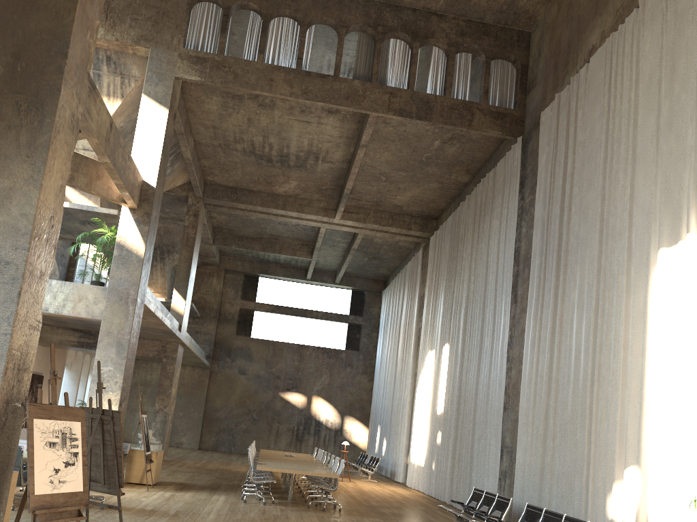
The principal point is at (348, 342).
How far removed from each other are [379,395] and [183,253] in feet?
37.0

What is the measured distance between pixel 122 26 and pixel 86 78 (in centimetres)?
815

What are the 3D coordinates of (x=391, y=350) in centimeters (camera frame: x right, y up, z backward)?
(184, -37, -2548)

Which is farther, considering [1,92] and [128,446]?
[128,446]

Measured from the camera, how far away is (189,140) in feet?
54.4

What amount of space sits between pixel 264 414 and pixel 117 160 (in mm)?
19364

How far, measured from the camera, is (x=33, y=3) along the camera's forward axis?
5.79 metres

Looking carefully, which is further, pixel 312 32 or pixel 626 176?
pixel 312 32

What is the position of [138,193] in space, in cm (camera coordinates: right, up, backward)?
(-434, 307, -1236)

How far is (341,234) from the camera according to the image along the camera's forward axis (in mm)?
23910

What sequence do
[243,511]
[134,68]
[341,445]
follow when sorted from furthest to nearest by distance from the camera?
1. [341,445]
2. [134,68]
3. [243,511]

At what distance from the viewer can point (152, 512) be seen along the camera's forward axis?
31.1ft

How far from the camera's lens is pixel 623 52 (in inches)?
377

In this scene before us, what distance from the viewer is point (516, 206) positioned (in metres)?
13.4

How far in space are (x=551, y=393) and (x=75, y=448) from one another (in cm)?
792

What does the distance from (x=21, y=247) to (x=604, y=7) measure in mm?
10647

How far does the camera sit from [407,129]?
15.2 m

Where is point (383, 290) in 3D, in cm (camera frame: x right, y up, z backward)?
(176, 258, -3010)

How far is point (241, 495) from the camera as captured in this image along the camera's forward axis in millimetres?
12129

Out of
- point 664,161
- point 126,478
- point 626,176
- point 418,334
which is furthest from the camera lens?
point 418,334

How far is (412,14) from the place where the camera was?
13999 millimetres

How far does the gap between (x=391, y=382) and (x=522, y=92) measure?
42.9ft

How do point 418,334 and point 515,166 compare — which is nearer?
point 515,166
